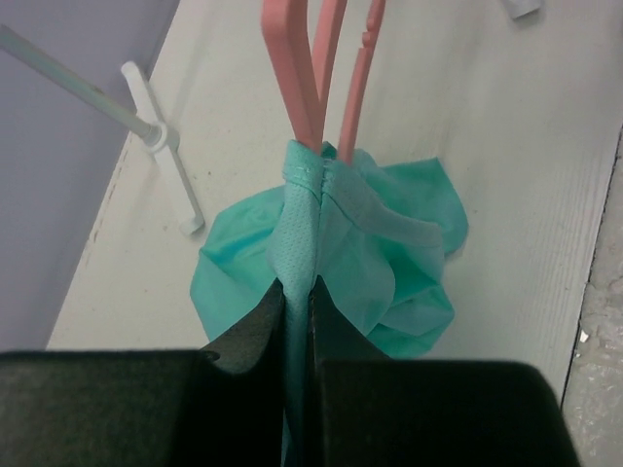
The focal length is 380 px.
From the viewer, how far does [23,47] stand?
41.3 cm

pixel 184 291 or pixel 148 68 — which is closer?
pixel 184 291

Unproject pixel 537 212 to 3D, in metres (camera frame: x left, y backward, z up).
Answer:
(-0.229, -0.392, 0.025)

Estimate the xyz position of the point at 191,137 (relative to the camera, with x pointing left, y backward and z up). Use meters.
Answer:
(0.203, -0.607, 0.159)

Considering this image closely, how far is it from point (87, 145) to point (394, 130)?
52.7cm

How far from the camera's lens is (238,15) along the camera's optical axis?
632 mm

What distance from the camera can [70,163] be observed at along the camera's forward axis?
2.085 feet

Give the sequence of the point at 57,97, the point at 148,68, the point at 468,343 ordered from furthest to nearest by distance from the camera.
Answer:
the point at 148,68
the point at 57,97
the point at 468,343

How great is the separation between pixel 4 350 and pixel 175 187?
15.65 inches

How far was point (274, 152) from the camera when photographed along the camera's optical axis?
53.9 centimetres

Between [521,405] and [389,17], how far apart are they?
58.2 centimetres

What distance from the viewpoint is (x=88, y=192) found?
2.180 feet

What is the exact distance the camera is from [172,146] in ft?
1.976

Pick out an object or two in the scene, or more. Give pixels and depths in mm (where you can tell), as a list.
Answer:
- t-shirt [380, 263]: 197 mm
- hanger [311, 68]

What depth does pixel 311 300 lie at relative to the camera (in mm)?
116

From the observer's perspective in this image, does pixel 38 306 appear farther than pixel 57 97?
Yes

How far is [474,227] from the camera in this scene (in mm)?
413

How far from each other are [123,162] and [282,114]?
0.312 m
